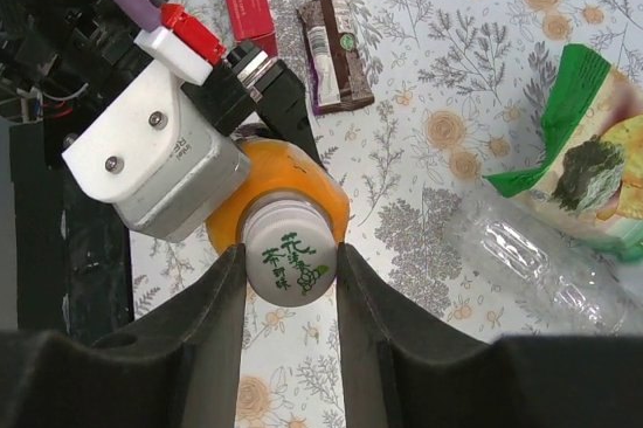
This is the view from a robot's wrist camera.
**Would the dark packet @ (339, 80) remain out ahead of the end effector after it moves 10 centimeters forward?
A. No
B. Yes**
B

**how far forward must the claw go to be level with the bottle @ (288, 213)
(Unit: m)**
0.008 meters

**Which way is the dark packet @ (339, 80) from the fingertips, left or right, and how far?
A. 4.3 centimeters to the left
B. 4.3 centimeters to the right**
B

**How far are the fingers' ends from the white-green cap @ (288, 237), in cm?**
0.9 centimeters

